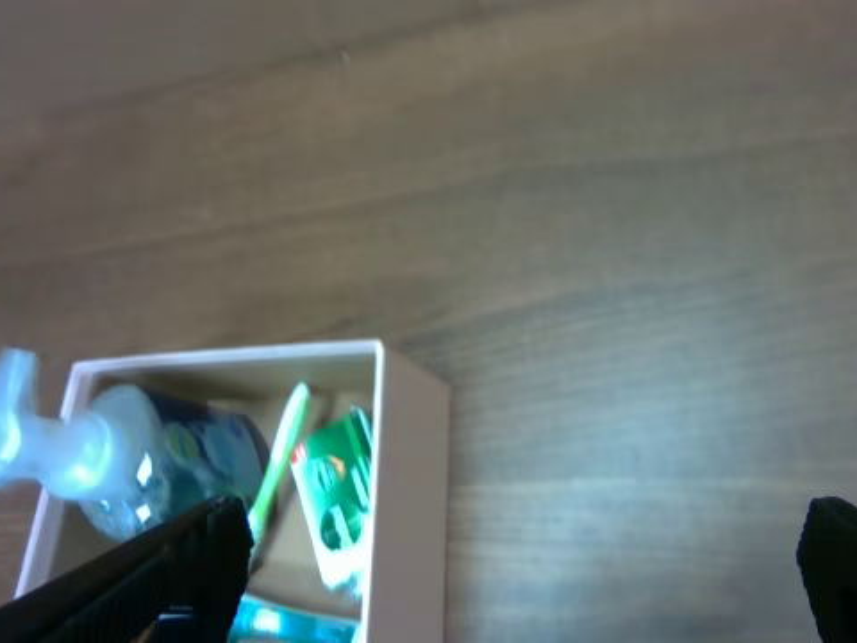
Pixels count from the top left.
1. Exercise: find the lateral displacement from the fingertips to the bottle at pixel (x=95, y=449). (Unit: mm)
left 197 mm
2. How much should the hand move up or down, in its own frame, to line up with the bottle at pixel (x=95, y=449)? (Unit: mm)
down 95 mm
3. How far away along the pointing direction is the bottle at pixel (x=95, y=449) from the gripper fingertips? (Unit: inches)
~5.7 in
